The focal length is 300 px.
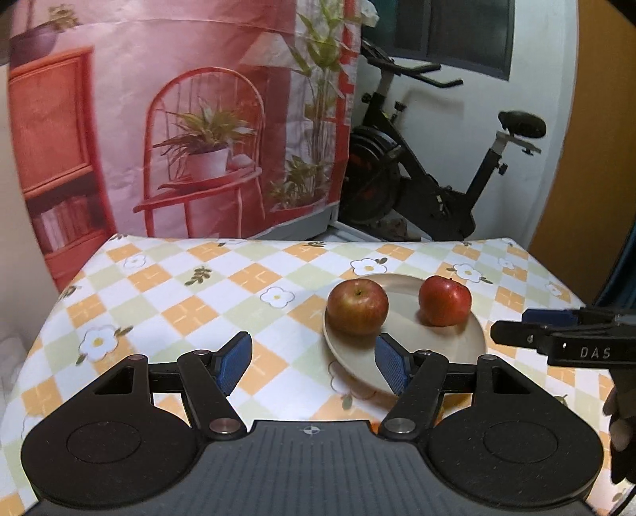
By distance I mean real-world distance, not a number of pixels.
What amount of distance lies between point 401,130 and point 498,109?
551mm

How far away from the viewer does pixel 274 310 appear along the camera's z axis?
361 millimetres

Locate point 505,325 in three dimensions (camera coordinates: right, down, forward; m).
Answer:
(0.149, 0.044, 0.191)

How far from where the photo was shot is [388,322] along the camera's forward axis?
1.145ft

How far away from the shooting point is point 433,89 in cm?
121.4

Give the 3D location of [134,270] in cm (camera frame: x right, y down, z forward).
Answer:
(-27.3, 0.5, 39.9)

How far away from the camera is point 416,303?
0.38m

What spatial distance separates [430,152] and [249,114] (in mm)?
981

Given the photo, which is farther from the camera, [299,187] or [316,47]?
[299,187]

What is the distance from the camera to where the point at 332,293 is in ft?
1.03

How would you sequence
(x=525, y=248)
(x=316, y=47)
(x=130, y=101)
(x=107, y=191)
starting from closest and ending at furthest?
1. (x=130, y=101)
2. (x=107, y=191)
3. (x=316, y=47)
4. (x=525, y=248)

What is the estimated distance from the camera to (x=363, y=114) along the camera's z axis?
1285 millimetres

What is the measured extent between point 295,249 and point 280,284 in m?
0.10

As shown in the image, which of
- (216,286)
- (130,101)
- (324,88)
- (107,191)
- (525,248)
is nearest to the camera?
(216,286)

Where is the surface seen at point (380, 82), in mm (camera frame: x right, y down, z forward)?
(305, -828, 1116)

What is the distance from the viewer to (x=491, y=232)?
1.34 meters

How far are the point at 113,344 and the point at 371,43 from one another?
59.20 inches

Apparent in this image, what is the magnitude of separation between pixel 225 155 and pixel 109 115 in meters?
0.38

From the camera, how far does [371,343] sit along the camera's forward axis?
32.0 cm

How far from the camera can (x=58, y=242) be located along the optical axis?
20.02 inches

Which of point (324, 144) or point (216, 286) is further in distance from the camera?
point (324, 144)

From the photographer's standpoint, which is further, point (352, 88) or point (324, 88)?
point (352, 88)

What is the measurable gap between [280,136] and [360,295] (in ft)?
2.73
